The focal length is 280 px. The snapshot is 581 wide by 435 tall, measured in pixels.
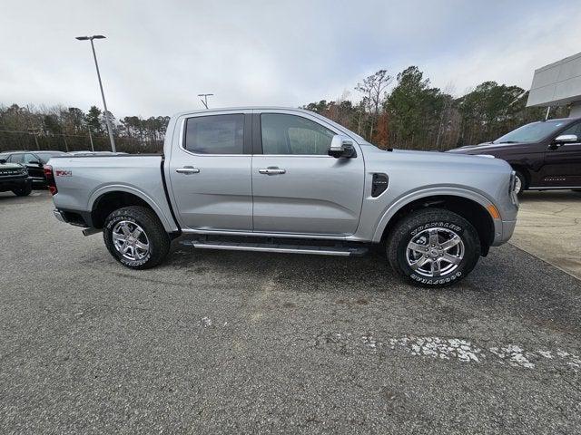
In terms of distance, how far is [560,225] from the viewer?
5082mm

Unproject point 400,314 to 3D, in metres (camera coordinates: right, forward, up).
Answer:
(1.00, 2.55, -0.88)

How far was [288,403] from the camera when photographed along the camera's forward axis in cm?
168

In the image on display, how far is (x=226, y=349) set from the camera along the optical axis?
2.13 m

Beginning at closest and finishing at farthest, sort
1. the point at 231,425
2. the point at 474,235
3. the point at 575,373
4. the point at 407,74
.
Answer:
the point at 231,425
the point at 575,373
the point at 474,235
the point at 407,74

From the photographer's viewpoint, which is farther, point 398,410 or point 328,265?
point 328,265

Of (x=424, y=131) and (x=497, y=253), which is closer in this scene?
(x=497, y=253)

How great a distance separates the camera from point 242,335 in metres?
2.29

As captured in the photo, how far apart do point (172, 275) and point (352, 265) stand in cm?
222

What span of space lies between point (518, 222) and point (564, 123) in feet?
10.4

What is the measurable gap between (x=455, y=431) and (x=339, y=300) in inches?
54.9

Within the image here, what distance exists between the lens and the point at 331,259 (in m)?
3.74

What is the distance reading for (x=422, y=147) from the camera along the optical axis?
36.8 metres

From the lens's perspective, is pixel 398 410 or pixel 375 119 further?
pixel 375 119

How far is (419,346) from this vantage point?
2145mm

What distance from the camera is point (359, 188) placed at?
112 inches

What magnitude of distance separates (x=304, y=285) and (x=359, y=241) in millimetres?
768

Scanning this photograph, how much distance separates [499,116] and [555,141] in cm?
4288

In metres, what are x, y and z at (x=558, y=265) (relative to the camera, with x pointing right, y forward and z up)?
(3.31, 3.47, -0.60)

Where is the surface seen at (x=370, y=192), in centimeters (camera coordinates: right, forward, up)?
(81, 284, 25)

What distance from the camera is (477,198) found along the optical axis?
8.99 ft

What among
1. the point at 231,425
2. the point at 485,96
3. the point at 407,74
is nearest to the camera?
the point at 231,425

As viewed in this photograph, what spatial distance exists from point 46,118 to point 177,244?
4452 centimetres
